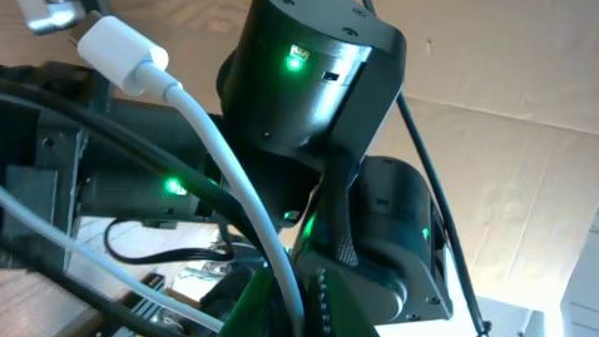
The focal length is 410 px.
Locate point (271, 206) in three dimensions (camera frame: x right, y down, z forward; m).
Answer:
(-0.014, 0.018, 0.197)

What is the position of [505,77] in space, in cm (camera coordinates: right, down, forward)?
(42.0, -18.7, 81.6)

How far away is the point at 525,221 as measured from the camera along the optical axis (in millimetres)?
887

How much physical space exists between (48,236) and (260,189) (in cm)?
8.6

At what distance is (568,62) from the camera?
78.3 cm

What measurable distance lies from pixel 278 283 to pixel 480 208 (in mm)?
911

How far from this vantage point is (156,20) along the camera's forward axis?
0.49 metres

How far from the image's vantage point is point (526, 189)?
86.8cm

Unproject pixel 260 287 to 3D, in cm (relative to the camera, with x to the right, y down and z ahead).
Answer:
(-0.8, 2.4, 8.2)

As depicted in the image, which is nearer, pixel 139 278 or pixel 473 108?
pixel 139 278

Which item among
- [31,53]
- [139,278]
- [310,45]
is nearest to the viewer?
[310,45]

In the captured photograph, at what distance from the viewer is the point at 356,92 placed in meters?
0.16

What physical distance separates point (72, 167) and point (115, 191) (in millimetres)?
25

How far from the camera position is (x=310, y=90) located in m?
0.15

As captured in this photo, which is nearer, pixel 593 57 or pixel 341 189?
pixel 341 189

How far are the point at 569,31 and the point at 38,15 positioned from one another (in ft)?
2.96

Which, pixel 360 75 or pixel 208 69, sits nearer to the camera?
pixel 360 75

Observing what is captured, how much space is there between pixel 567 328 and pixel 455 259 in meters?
3.47

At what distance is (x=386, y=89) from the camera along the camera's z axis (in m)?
0.15

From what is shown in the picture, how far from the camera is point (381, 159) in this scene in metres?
0.23

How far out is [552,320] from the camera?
2973mm

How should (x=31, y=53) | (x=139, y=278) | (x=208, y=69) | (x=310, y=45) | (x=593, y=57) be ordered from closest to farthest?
1. (x=310, y=45)
2. (x=31, y=53)
3. (x=139, y=278)
4. (x=208, y=69)
5. (x=593, y=57)

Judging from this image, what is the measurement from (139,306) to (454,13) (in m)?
0.77
